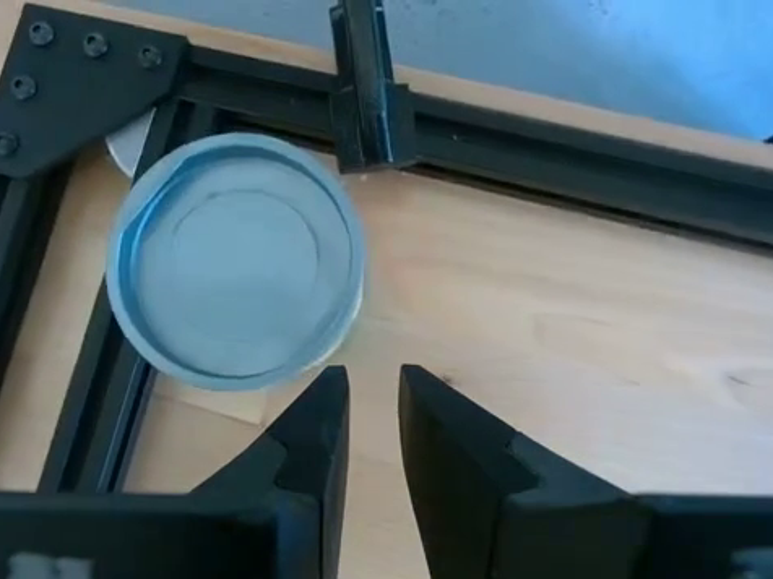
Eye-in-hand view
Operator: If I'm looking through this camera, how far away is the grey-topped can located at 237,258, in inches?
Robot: 5.2 inches.
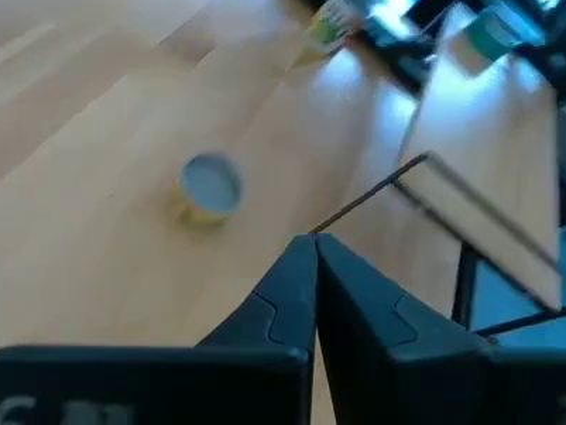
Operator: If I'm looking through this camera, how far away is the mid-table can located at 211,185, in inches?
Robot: 17.1 inches.
